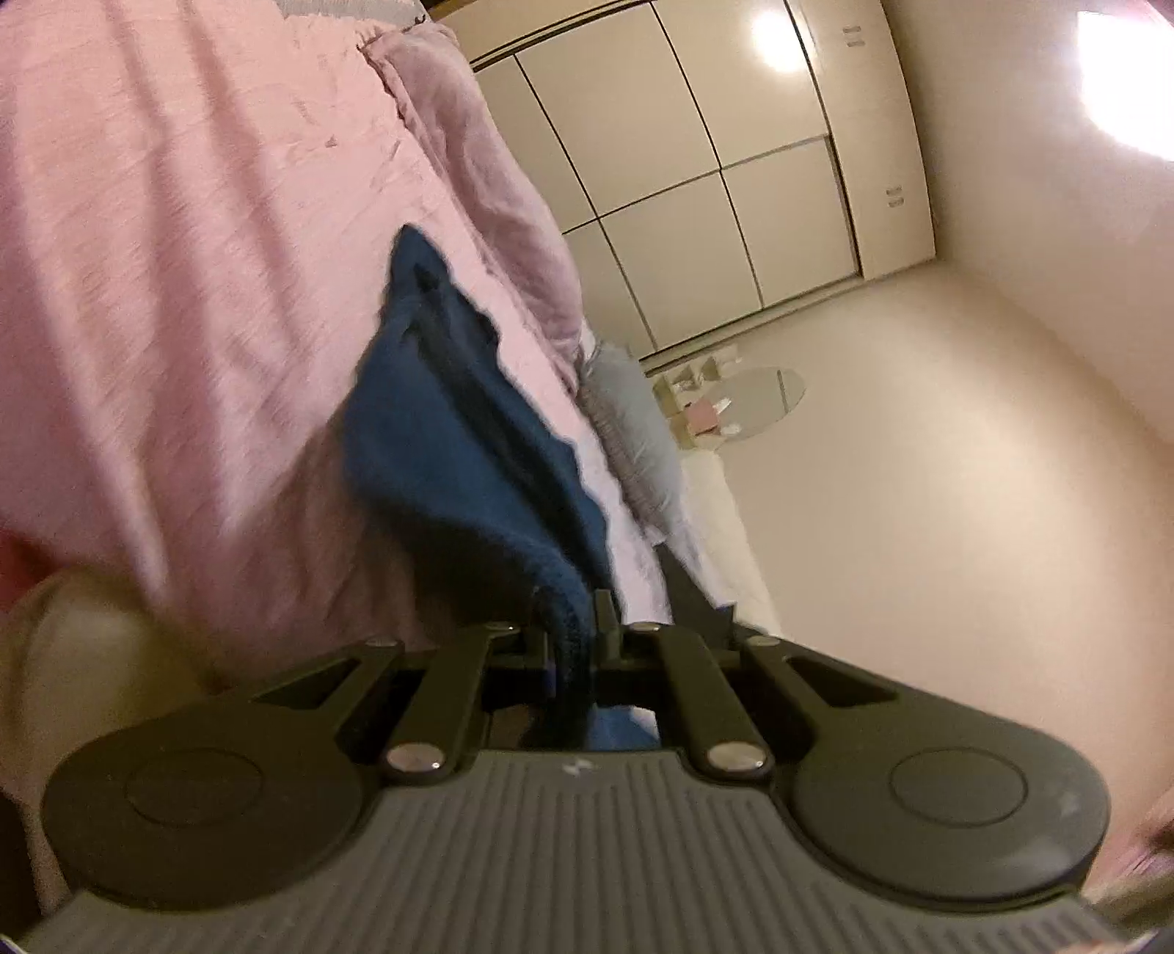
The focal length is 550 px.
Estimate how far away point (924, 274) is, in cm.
246.0
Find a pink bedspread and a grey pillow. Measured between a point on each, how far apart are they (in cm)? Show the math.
Pink bedspread: pixel (213, 177), depth: about 20.4 cm
Grey pillow: pixel (617, 402), depth: about 112.1 cm
Difference across the image: about 26.5 cm
Depth difference = 112.1 - 20.4 = 91.7 cm
Straight-line distance = sqrt(difference across the image^2 + depth difference^2) = sqrt(26.5^2 + 91.7^2) = 95.5 cm
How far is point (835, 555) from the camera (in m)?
1.756
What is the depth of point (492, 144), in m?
0.787
